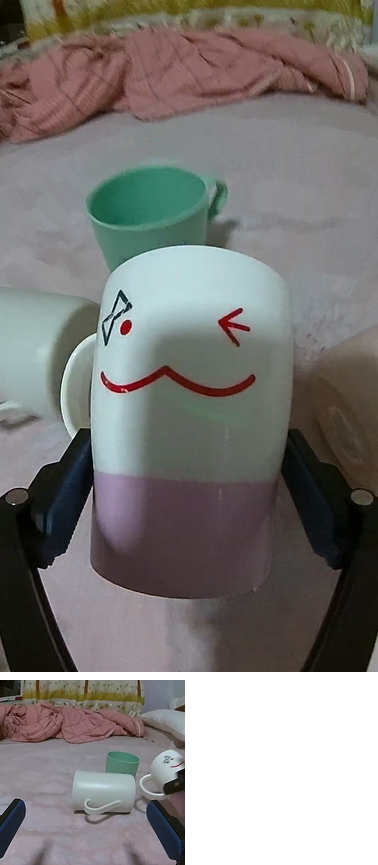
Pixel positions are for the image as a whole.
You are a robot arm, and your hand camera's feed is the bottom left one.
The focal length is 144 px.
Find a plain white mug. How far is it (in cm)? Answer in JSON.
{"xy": [103, 794], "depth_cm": 23.7}
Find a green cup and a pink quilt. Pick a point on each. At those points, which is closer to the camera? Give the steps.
Green cup: pixel (121, 765), depth ≈ 34.0 cm
Pink quilt: pixel (43, 723), depth ≈ 96.6 cm
Depths: 34.0 < 96.6
Closer to the camera: green cup
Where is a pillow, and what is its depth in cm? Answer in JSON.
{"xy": [176, 723], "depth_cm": 82.5}
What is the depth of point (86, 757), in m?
0.630
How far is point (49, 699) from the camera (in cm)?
121.8
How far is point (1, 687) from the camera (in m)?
1.321
